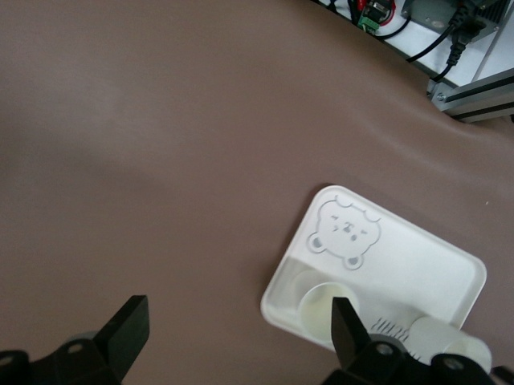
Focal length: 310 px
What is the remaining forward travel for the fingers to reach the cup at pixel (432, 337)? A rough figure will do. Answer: 0.28 meters
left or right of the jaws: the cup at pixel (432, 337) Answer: right
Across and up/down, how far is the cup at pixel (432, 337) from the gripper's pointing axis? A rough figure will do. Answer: right: 0.27 meters / down: 0.17 meters
